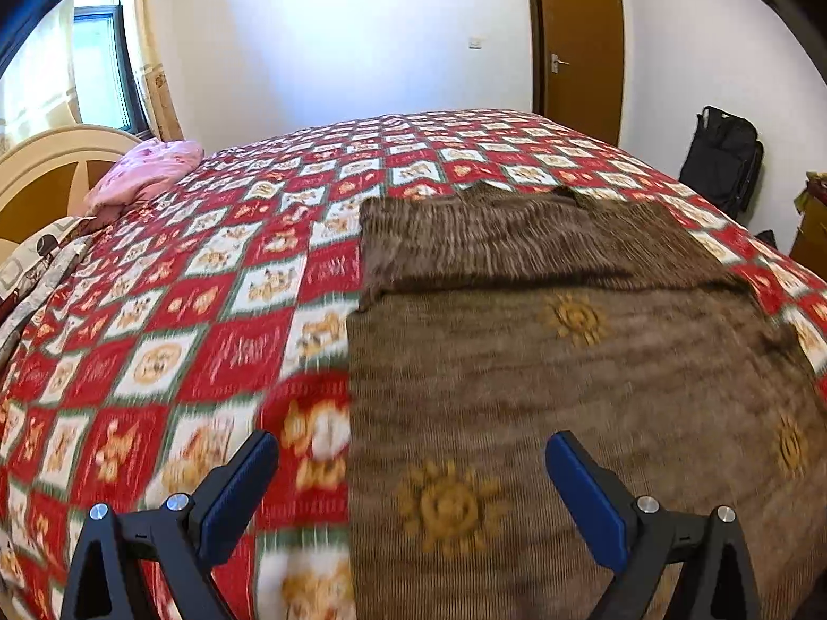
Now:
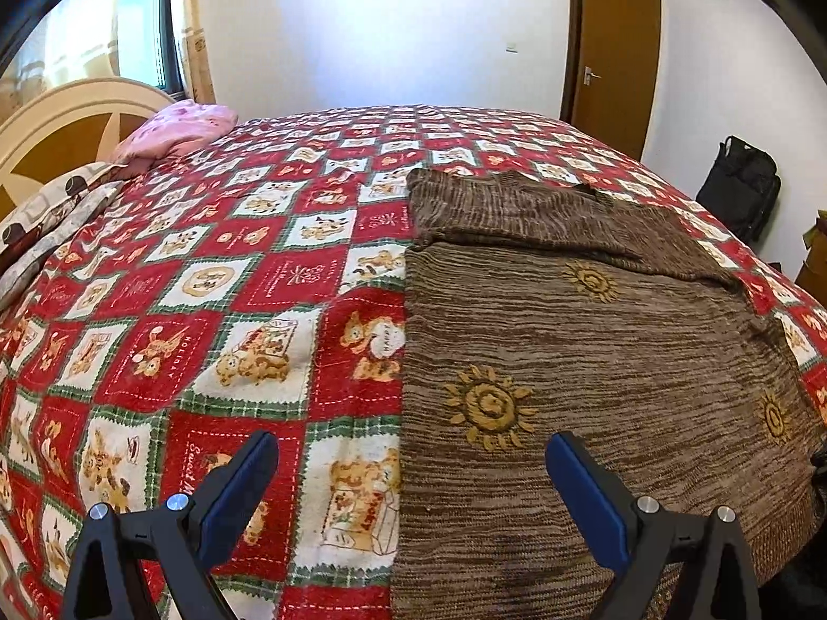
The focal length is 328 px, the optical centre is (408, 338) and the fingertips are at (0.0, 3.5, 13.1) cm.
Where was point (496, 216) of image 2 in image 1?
[459, 248]
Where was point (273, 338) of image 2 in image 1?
[212, 443]
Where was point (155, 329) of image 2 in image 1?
[111, 425]
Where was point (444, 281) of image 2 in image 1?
[394, 351]
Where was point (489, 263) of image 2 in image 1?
[450, 317]
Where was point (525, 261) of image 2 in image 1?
[493, 306]
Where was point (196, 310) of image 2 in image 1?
[145, 403]
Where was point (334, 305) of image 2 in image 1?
[271, 395]
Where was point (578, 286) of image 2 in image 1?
[558, 329]
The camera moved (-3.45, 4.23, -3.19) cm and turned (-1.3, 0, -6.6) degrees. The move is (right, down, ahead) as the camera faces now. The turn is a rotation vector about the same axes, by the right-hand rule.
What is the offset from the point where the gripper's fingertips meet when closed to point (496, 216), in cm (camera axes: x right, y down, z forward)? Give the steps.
In image 1: (459, 248)
Lens distortion: too large to triangulate
Depth ≈ 29.9 cm
Right of the camera ≈ 8.7 cm
Down from the camera ≈ -11.9 cm
Offset = (right, down, depth) - fingertips = (8.7, -11.9, 29.9) - (0.0, 3.5, 13.1) = (8.7, -15.4, 16.8) cm
Is that point where the fingertips would close? no
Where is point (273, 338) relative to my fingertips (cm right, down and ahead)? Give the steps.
In image 1: (212, 443)
Lens distortion: too large to triangulate
Depth ≈ 18.5 cm
Right of the camera ≈ -8.1 cm
Down from the camera ≈ 0.1 cm
Offset = (right, down, depth) - fingertips = (-8.1, 0.1, 18.5) - (0.0, 3.5, 13.1) = (-8.1, -3.4, 5.4) cm
Is that point where the fingertips would close? no
